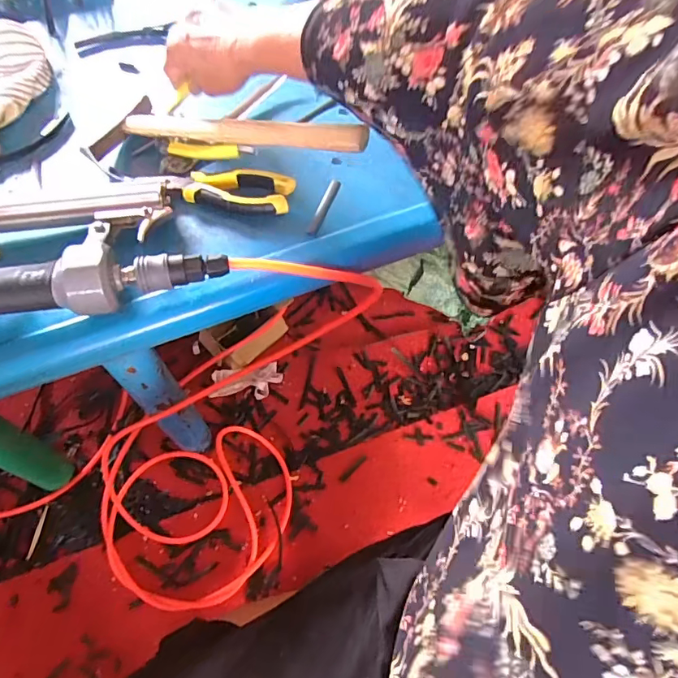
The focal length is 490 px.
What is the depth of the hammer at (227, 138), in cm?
45.6
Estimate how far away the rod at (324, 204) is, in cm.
45.1
